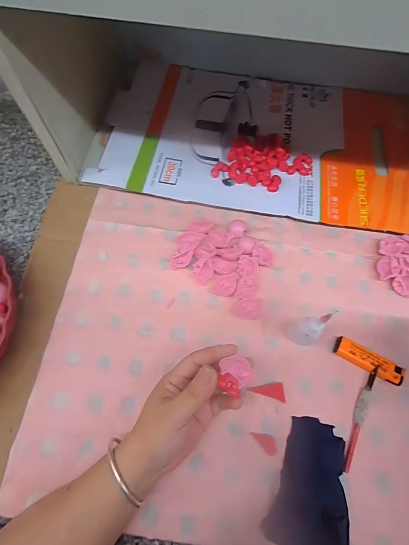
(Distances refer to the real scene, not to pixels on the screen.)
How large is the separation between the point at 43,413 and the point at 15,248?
0.226m

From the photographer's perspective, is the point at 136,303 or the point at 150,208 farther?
the point at 150,208

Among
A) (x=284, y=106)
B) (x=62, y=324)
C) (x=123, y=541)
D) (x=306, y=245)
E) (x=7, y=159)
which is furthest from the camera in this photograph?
(x=284, y=106)

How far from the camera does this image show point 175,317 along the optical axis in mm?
352

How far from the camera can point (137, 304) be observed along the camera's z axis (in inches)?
13.94

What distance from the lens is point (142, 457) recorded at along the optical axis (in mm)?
231

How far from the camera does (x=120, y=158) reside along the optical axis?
0.416 meters

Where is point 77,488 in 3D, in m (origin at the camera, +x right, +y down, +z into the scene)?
(-0.113, 0.193, 0.241)

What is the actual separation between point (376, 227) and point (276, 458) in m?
0.330

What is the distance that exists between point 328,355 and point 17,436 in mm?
363

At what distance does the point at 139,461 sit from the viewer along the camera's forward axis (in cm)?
23.1

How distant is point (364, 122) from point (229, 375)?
495mm

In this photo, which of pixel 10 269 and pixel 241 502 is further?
pixel 10 269

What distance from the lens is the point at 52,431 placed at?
0.291 metres

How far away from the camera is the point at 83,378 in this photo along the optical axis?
0.315m

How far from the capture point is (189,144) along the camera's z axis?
44.1cm

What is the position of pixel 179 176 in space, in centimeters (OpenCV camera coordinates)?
(-3.8, -14.7, 41.4)

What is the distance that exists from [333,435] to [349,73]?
0.574 m

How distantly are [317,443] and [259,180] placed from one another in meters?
0.349

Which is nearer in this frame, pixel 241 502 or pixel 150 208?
pixel 241 502

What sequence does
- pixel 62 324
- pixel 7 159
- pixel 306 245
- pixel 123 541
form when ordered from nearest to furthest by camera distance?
1. pixel 123 541
2. pixel 62 324
3. pixel 306 245
4. pixel 7 159

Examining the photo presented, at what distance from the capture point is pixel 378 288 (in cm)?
36.8

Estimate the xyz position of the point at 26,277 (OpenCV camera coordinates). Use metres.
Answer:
(-0.238, 0.007, 0.361)
